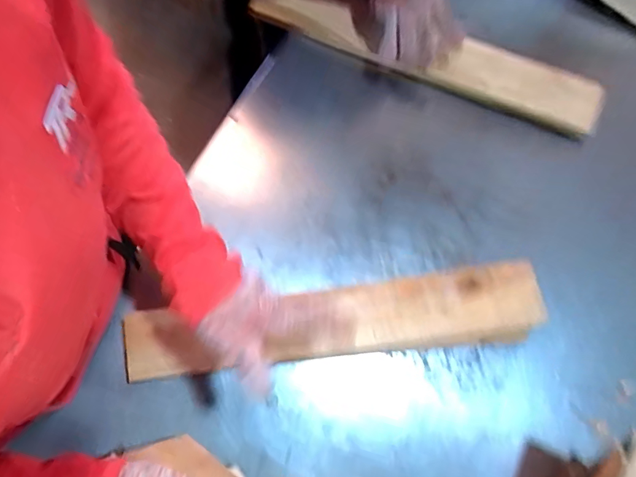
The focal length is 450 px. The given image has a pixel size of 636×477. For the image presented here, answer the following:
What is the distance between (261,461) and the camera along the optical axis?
1.640ft

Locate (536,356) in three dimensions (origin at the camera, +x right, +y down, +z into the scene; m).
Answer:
(0.266, 0.150, 0.585)

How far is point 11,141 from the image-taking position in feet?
0.656

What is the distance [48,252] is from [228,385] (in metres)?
0.346

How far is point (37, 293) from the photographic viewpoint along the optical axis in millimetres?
223

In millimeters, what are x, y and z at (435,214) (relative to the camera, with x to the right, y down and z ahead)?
(152, -28, 629)

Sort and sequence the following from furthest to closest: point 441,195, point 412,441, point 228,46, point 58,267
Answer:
point 228,46, point 441,195, point 412,441, point 58,267

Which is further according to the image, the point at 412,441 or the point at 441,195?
the point at 441,195

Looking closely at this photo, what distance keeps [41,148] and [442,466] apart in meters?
0.524

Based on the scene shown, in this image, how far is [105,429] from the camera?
48.0 cm

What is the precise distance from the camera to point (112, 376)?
0.505 m

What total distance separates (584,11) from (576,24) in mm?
17

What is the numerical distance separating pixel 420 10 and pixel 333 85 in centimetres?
14.6

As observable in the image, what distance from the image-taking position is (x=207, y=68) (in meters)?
1.494

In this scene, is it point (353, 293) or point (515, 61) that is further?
point (515, 61)

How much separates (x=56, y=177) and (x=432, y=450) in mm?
497

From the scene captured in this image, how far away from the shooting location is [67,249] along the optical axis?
0.233 m

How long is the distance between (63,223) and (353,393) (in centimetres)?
41.1

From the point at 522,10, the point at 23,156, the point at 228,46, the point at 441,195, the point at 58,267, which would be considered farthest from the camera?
the point at 228,46

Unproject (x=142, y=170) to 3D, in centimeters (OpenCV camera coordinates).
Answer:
(-14.6, -5.5, 36.0)

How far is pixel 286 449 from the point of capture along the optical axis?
0.510 meters

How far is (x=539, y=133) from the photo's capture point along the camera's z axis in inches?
26.75

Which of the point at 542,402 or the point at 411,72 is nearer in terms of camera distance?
the point at 542,402
